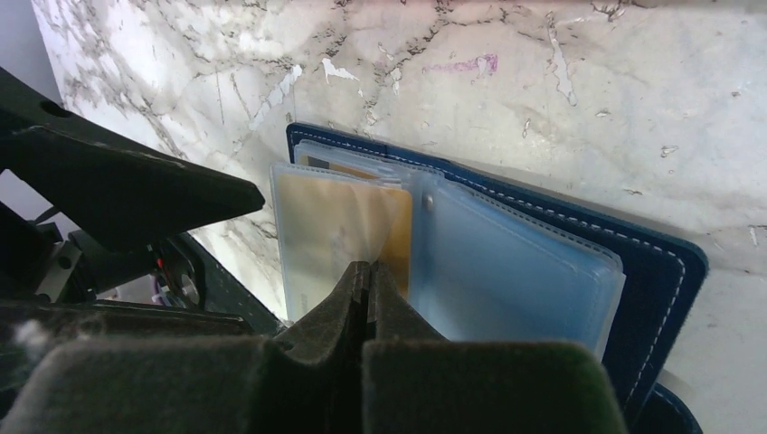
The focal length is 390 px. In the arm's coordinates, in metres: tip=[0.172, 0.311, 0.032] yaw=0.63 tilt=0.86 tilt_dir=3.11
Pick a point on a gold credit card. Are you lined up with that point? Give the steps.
Gold credit card: at (395, 227)
Going straight down, the gripper lands at: (405, 251)
Gap right in the image ≈ 0.006 m (measured parallel to the ground, though from here the point appears left of the landing spot)
Gap up in the image ≈ 0.017 m
Image right, in the arm's axes = (cos(yaw), sin(yaw)) = (cos(0.63), sin(0.63)) = (0.808, 0.589)
Image up, in the arm's axes = (-sin(yaw), cos(yaw)) = (-0.589, 0.808)
Move = gap right × image right + gap up × image up = 0.006 × (0.808, 0.589) + 0.017 × (-0.589, 0.808) = (-0.005, 0.017) m
Target = tip + move = (0.172, 0.311) + (-0.005, 0.017) = (0.167, 0.328) m
Length of the move = √((-0.005)² + 0.017²) = 0.018 m
Lined up (within 0.02 m)? 0.018 < 0.02, so yes
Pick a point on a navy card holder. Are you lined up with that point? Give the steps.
Navy card holder: at (653, 264)
Going straight down, the gripper lands at: (405, 251)
Gap right in the image ≈ 0.083 m
Gap up in the image ≈ 0.026 m (measured parallel to the ground, though from here the point appears below the landing spot)
Image right, in the arm's axes = (cos(yaw), sin(yaw)) = (cos(0.63), sin(0.63)) = (0.808, 0.589)
Image up, in the arm's axes = (-sin(yaw), cos(yaw)) = (-0.589, 0.808)
Move = gap right × image right + gap up × image up = 0.083 × (0.808, 0.589) + 0.026 × (-0.589, 0.808) = (0.052, 0.070) m
Target = tip + move = (0.172, 0.311) + (0.052, 0.070) = (0.224, 0.381) m
Length of the move = √(0.052² + 0.070²) = 0.087 m
Lined up (within 0.02 m)? 0.087 ≥ 0.02, so no
